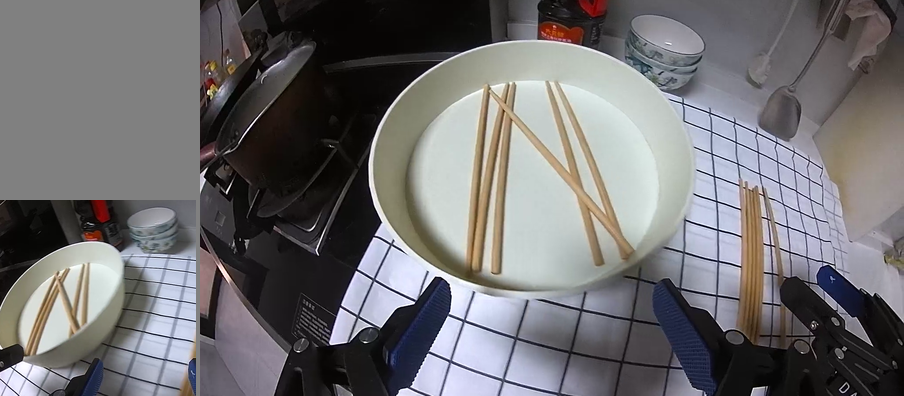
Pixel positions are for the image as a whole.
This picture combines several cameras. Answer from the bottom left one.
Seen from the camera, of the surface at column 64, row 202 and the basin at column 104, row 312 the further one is the surface at column 64, row 202.
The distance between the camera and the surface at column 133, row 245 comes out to 46.2 cm.
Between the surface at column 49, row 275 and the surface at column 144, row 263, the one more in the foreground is the surface at column 144, row 263.
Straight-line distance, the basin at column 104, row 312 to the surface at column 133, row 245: 31.0 cm.
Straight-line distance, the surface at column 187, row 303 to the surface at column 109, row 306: 14.7 cm.
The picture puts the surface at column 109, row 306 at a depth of 22.8 cm.
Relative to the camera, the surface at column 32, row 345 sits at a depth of 29.8 cm.
